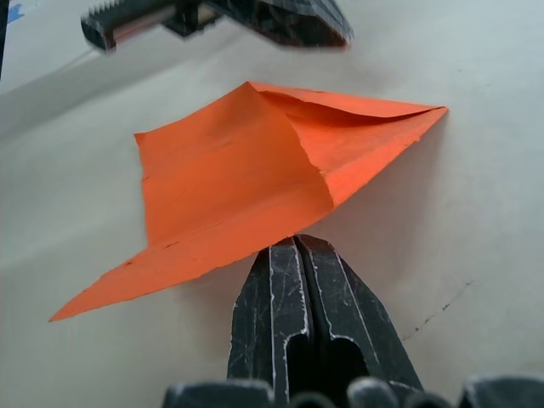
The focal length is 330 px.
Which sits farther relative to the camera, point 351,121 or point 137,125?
point 137,125

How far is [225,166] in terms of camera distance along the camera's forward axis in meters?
0.164

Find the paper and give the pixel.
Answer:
(229, 179)

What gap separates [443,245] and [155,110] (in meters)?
0.179

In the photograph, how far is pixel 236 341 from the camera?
0.060 metres

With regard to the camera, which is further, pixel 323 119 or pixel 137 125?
pixel 137 125

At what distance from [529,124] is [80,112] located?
0.260m

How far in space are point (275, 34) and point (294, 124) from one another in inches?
1.58

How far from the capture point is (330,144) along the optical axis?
142 millimetres

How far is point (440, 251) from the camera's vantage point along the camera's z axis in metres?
0.115

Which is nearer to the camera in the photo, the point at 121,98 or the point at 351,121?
the point at 351,121

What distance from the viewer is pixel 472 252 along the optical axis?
0.112 meters

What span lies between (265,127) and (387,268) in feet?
0.298

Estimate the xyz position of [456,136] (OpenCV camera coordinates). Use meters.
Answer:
(0.076, -0.027, 0.137)

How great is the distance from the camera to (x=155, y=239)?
0.490 ft

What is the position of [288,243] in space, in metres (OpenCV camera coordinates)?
(0.004, 0.010, 0.078)

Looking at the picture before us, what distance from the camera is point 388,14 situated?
0.633 feet

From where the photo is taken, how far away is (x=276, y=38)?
0.481 ft
